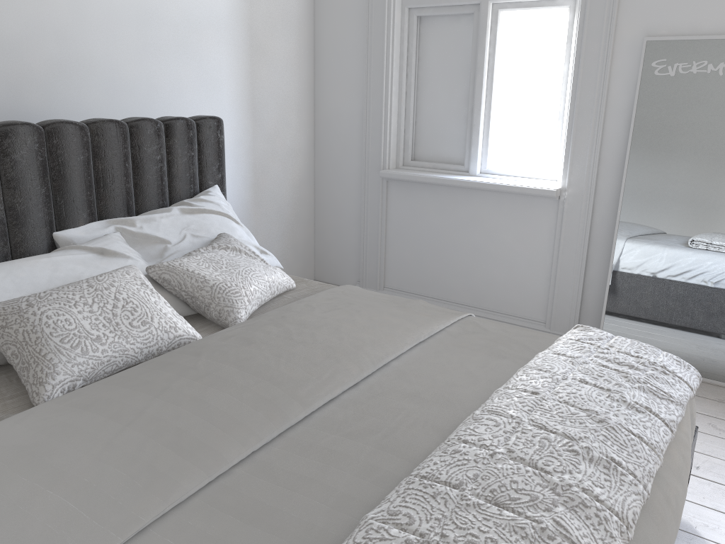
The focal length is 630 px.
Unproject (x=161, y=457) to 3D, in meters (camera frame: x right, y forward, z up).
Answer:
(-0.40, 1.26, -0.37)

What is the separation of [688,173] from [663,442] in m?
1.89

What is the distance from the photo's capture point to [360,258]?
4.10 meters

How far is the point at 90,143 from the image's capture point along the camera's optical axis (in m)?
2.31

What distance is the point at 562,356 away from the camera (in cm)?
173

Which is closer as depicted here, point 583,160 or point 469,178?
point 583,160

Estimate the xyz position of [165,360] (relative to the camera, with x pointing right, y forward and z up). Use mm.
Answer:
(-520, 1656, -240)

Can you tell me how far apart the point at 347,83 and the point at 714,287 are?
2333 mm

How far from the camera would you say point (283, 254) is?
408 centimetres

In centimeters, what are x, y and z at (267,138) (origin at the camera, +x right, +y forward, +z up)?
(-57, 378, 79)

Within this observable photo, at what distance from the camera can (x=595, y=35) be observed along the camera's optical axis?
3015 mm

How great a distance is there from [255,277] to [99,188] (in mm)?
718

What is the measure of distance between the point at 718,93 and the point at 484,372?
1937 millimetres

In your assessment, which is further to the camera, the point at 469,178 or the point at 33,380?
the point at 469,178

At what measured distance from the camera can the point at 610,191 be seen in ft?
10.3

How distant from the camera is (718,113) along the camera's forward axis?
2.78 meters

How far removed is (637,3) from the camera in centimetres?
290

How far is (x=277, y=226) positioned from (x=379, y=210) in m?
0.66

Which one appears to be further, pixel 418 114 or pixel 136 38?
pixel 418 114

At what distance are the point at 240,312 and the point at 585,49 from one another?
7.08ft

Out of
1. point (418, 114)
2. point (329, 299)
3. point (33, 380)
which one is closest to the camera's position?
point (33, 380)

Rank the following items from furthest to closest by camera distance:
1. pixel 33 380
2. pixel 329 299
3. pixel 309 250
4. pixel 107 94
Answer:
pixel 309 250, pixel 107 94, pixel 329 299, pixel 33 380

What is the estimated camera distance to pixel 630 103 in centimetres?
301
